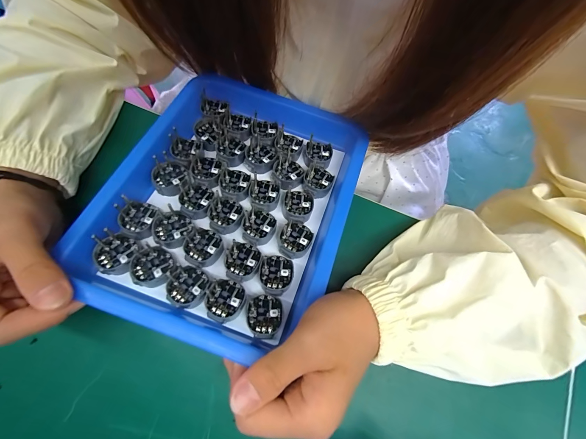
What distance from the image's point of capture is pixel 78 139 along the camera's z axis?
0.752 feet

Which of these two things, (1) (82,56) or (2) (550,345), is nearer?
(2) (550,345)

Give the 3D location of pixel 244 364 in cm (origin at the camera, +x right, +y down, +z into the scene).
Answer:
(-2.9, 8.5, 16.6)

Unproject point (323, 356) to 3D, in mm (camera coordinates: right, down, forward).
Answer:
(16, 72, 148)

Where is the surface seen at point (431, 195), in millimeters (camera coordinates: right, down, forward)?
(202, -36, 411)

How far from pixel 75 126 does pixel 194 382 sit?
220 mm

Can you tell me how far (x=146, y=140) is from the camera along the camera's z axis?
8.99 inches

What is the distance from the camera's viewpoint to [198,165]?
0.239 meters

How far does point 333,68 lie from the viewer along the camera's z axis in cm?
24.9

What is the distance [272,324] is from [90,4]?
1.022 ft

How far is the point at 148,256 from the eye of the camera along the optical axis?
201 millimetres

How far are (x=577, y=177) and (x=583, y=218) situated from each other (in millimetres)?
35

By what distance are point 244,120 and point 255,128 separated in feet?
0.048

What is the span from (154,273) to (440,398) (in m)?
0.238

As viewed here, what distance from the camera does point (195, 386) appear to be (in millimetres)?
210

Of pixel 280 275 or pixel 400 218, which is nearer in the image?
pixel 280 275

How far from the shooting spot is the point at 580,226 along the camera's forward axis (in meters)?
0.189

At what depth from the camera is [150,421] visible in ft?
0.658

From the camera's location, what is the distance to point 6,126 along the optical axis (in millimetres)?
195

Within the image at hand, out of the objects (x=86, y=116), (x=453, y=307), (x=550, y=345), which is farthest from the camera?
(x=86, y=116)

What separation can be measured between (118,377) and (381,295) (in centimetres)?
19.9

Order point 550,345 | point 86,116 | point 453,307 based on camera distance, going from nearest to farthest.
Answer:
point 453,307, point 550,345, point 86,116

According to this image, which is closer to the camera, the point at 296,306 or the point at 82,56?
the point at 296,306
